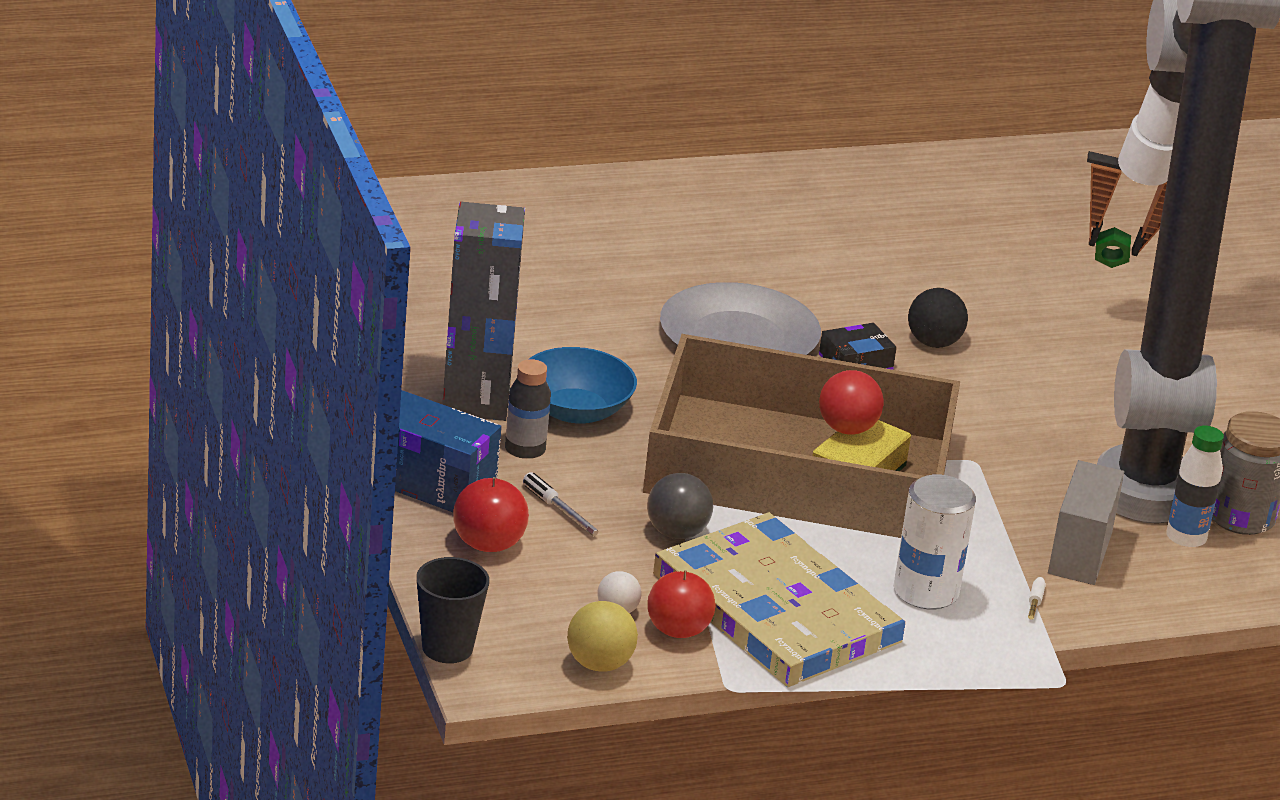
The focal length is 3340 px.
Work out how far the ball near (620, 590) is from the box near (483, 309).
around 1.3 feet
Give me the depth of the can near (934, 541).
around 10.7 feet
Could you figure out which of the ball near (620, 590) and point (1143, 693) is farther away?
point (1143, 693)
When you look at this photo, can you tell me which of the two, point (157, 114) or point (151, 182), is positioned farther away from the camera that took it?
point (151, 182)
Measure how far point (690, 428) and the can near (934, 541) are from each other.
around 1.2 feet
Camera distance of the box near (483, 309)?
around 11.3 feet
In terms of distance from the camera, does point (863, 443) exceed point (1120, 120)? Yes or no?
no
